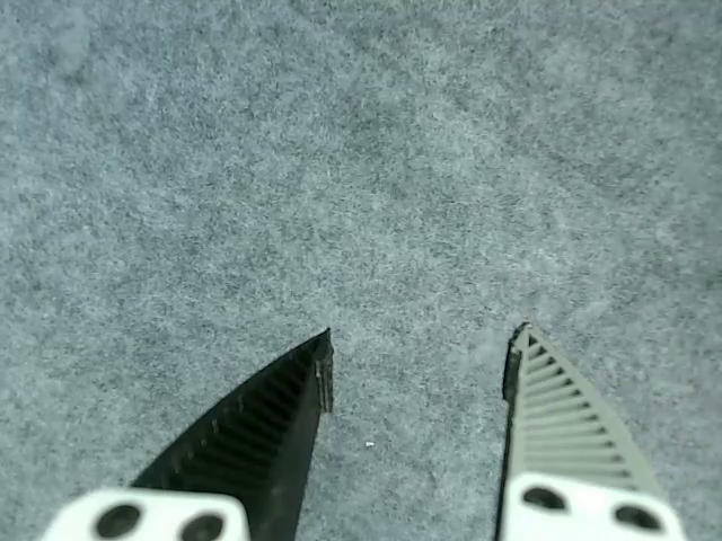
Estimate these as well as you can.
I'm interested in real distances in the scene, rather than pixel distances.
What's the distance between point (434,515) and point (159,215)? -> 148 mm
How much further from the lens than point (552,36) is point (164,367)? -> 29 mm
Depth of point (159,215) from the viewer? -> 177 mm
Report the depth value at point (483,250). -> 173 mm
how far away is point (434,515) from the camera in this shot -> 191 mm
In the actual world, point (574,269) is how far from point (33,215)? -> 189 mm
